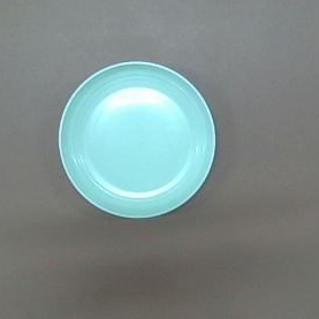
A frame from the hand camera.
d(the green plate @ [136, 139], the spot at [208, 160]) ... 0.096 metres
d(the spot at [77, 121], the spot at [8, 108]) ... 0.095 metres
d(the spot at [76, 97], the spot at [68, 138]) ... 0.053 metres
d(the spot at [44, 69], the spot at [135, 198]) ... 0.204 metres
